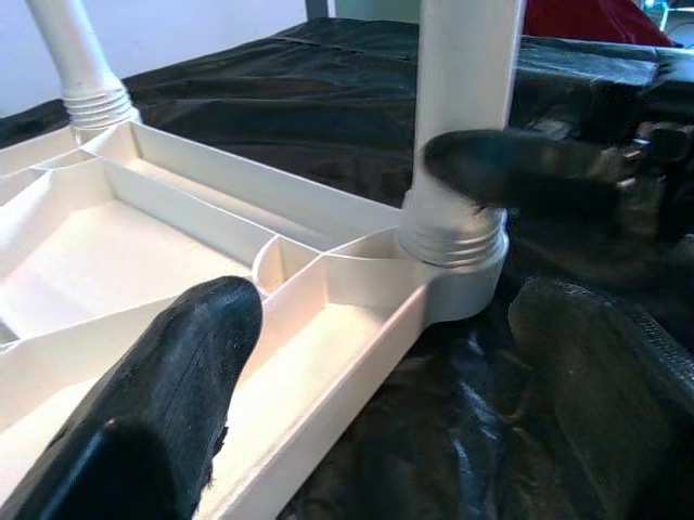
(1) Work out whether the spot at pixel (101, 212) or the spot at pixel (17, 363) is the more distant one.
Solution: The spot at pixel (101, 212).
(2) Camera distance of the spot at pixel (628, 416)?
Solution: 6.7 centimetres.
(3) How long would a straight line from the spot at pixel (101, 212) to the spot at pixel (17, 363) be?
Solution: 14.3 centimetres.
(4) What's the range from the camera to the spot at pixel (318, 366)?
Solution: 17.9 centimetres.
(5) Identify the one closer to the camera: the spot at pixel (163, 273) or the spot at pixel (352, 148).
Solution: The spot at pixel (163, 273).
